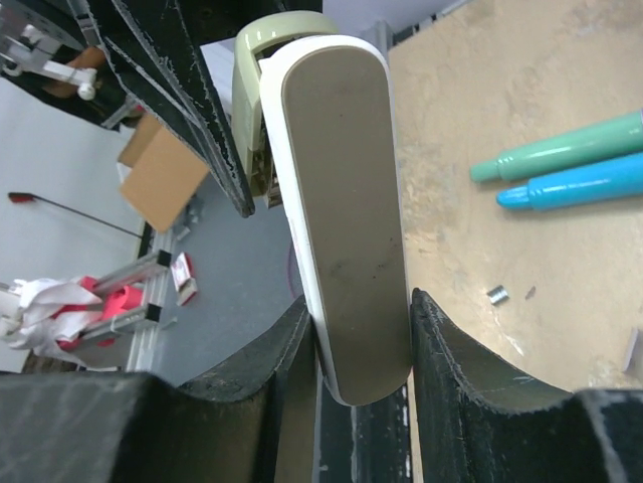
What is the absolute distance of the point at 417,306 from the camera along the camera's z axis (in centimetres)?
12.1

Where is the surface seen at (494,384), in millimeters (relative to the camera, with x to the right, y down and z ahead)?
(30, 25, 73)

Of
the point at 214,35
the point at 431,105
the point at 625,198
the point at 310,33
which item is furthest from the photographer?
the point at 431,105

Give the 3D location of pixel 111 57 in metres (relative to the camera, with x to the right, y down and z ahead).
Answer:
(-0.079, -0.070, 0.175)

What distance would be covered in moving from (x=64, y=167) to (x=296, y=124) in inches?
115.47

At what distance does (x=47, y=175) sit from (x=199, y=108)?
9.256 ft

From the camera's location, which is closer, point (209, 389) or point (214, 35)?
point (209, 389)

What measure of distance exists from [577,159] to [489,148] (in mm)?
113

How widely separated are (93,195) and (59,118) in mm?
477

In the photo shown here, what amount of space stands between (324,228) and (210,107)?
0.235 ft

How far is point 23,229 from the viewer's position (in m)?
2.398

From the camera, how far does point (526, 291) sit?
39.2 centimetres

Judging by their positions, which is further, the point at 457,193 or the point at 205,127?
the point at 457,193

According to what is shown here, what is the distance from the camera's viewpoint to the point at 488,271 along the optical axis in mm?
426

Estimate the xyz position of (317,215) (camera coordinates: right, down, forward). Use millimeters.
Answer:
(-1, -6, 105)

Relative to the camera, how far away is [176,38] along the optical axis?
13.8cm

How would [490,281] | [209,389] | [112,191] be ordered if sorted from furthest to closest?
[112,191] → [490,281] → [209,389]

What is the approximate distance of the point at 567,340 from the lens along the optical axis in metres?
0.353

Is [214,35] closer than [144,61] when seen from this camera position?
No

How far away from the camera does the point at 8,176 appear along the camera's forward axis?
95.20 inches

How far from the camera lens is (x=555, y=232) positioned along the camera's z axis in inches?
15.50

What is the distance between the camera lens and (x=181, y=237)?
880 millimetres

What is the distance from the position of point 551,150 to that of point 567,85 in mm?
103
